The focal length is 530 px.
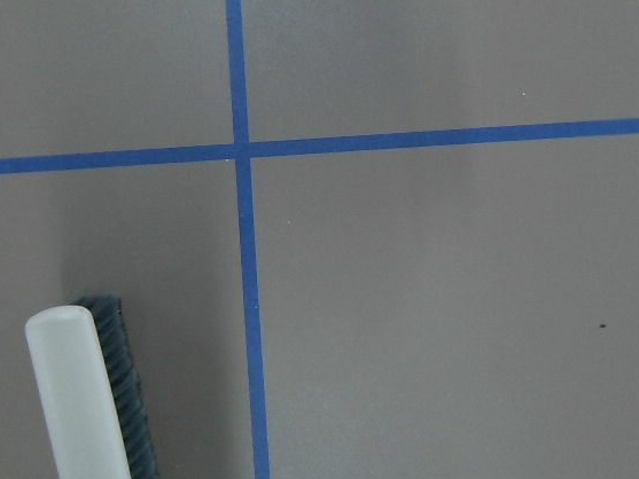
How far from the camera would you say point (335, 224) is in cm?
35.1

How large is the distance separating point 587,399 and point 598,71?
0.219 m

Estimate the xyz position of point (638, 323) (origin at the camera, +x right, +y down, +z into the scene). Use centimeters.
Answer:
(21.4, 5.7, 35.1)

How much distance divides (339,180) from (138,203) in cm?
13.2

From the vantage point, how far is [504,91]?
1.154 ft

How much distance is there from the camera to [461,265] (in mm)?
351

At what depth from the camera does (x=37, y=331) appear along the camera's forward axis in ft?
0.964

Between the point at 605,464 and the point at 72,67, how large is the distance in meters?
0.440

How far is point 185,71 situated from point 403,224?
0.174 m

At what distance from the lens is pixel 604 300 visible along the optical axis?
0.351 metres

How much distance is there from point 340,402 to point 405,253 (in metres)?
0.108

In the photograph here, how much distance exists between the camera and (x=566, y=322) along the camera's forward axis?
1.152ft

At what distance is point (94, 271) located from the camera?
34.9cm

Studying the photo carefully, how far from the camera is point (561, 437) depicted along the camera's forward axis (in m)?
0.350

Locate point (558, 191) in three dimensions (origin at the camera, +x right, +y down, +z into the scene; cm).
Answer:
(15.9, -3.2, 35.2)

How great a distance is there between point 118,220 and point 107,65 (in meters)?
0.101

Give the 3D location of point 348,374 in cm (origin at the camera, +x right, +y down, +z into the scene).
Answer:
(1.9, 9.0, 35.0)

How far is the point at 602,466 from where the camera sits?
0.350 meters
